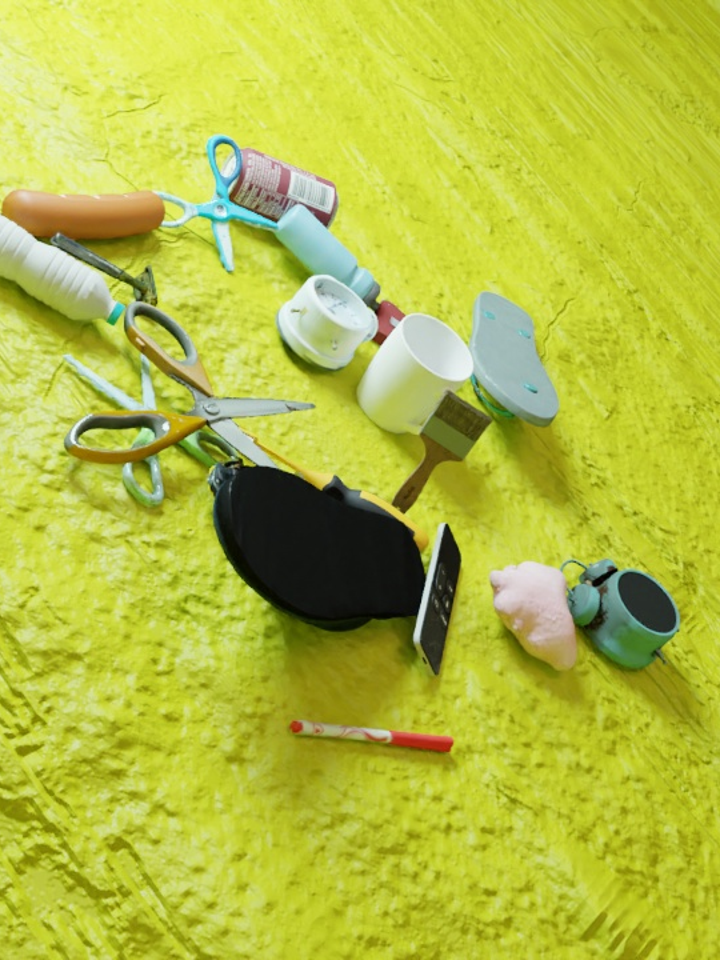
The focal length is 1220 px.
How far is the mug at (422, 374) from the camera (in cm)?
113.5
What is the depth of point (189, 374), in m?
0.972
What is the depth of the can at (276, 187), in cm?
123.6
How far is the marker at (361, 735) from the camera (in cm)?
90.6
